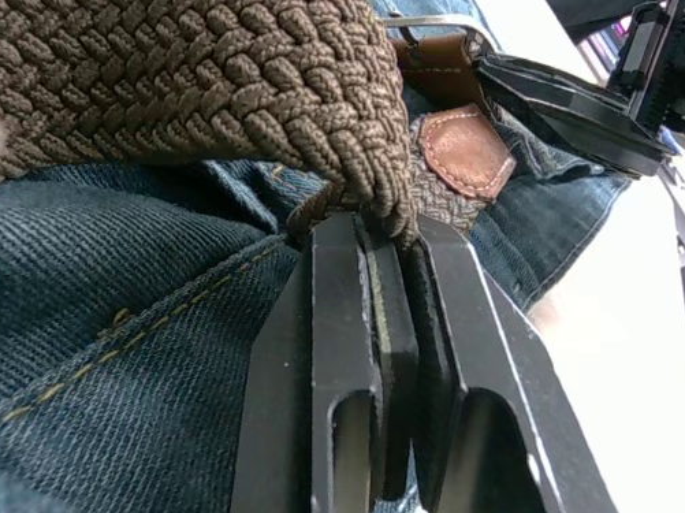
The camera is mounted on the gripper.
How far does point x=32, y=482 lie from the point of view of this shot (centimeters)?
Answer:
7.4
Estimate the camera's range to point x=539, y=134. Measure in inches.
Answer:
7.5
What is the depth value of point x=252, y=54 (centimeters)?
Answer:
7.5
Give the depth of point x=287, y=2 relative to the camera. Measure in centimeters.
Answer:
7.5
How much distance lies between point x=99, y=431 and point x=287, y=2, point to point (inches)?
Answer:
2.7
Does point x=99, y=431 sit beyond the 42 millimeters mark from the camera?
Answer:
yes
